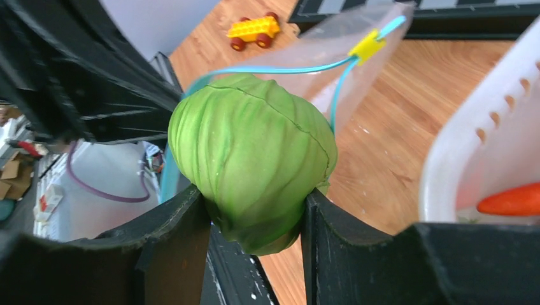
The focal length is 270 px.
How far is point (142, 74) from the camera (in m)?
0.171
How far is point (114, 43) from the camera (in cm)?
16.4
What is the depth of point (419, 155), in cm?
29.9
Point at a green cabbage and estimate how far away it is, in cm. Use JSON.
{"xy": [255, 146], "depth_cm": 10.6}
